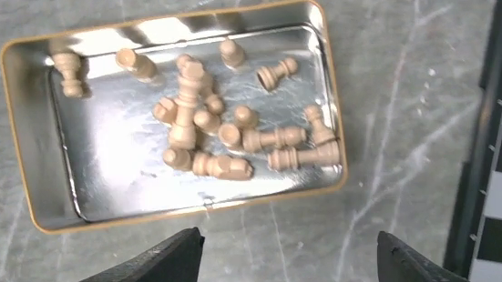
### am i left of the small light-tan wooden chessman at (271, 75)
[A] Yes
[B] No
B

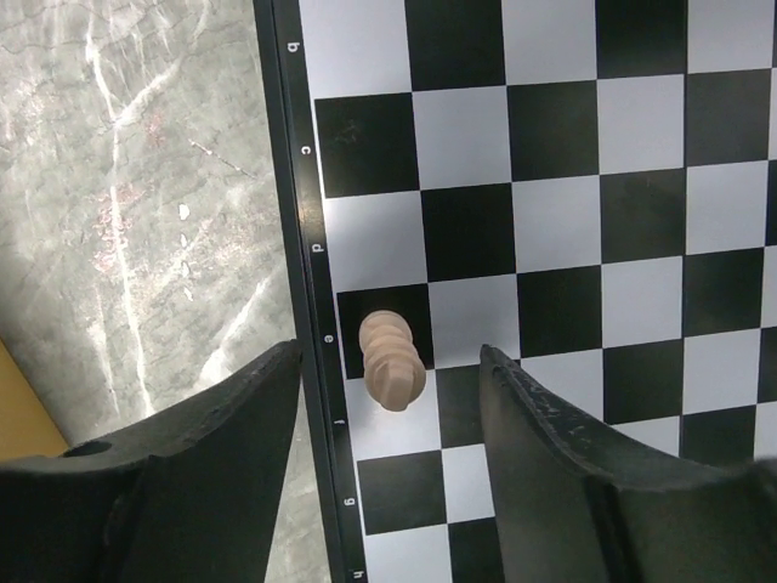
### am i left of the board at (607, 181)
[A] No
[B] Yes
B

